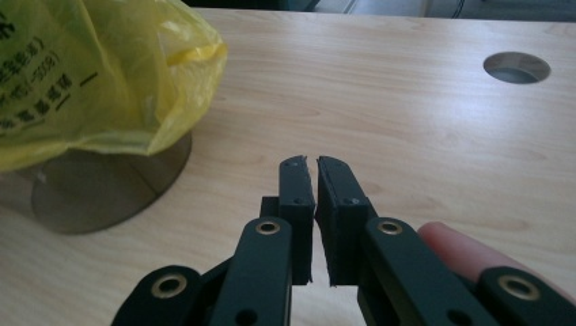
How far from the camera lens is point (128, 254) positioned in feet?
0.655

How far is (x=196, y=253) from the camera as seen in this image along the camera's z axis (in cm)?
19.3

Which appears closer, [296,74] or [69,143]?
[69,143]

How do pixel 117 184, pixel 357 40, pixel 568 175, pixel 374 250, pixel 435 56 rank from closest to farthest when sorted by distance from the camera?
pixel 374 250 < pixel 568 175 < pixel 117 184 < pixel 435 56 < pixel 357 40

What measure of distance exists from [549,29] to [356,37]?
7.31 inches

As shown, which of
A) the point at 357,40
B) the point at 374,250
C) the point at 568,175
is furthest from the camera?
the point at 357,40

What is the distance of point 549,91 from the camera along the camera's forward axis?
0.238 meters

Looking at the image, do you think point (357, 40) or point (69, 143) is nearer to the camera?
point (69, 143)

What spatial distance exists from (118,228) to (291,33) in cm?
28.3

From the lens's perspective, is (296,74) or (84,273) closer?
(84,273)

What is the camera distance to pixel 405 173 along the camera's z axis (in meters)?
0.208

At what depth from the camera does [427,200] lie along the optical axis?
0.632 ft

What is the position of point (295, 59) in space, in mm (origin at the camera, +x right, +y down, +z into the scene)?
(9, -113, 322)

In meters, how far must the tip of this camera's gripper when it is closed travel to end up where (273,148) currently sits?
0.132

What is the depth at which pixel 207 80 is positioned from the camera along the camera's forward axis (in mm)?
218

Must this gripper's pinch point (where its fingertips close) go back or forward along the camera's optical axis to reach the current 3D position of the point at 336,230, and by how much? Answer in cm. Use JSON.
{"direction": "back", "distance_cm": 3.5}

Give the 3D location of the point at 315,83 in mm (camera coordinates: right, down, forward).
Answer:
(28, -77, 288)

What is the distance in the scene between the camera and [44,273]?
20.0cm

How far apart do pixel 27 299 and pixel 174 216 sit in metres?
0.102

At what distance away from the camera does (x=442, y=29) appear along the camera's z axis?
318mm

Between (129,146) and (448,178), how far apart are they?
218 millimetres

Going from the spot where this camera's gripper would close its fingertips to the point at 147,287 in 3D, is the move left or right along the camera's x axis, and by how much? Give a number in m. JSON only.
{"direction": "left", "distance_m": 0.035}

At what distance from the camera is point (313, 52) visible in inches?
12.78

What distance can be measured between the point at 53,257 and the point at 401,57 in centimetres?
34.1

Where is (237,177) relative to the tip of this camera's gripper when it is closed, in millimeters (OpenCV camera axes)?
(-48, 5, 116)

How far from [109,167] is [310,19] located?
0.288 m

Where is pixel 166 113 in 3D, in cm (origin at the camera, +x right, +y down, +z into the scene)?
(-8.5, -3.5, 20.8)
